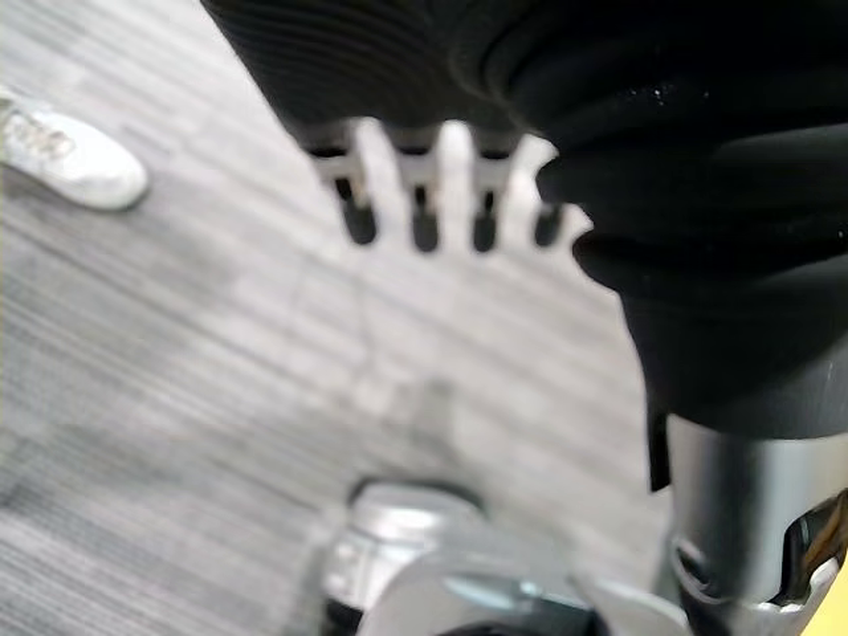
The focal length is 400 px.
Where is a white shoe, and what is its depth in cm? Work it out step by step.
Pixel: (66, 153)
Edges: (49, 187), (81, 122)
Apparent size = √((81 − 49)² + (187 − 122)²) = 72 px
Physical size ≈ 10.7 cm
Depth = focal length × physical size ÷ apparent size = 400 × 10.7 ÷ 72 = 59.4 cm
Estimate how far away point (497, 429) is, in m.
0.596
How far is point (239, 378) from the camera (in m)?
0.539
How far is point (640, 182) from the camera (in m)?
0.062
